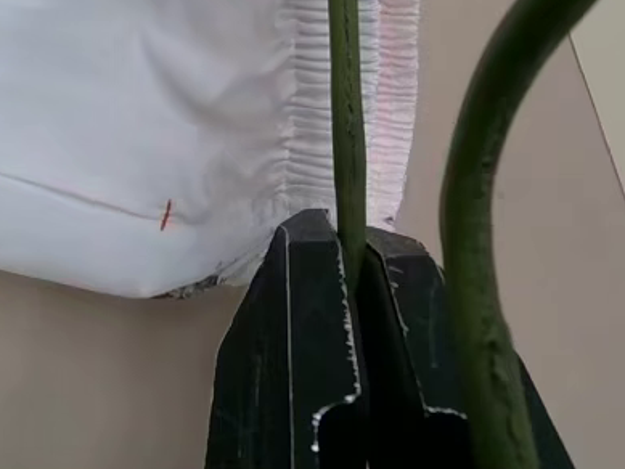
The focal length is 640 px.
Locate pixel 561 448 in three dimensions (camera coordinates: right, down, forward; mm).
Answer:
(23, 20, 59)

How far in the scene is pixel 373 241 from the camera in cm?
7.8

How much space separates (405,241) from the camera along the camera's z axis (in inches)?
3.05

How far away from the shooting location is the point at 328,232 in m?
0.078

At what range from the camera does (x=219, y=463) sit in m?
0.058

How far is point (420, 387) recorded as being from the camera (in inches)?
2.35

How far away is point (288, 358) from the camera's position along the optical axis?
0.061m

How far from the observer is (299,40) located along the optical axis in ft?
0.356

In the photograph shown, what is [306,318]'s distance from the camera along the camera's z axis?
0.065 m

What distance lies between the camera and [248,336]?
0.219ft
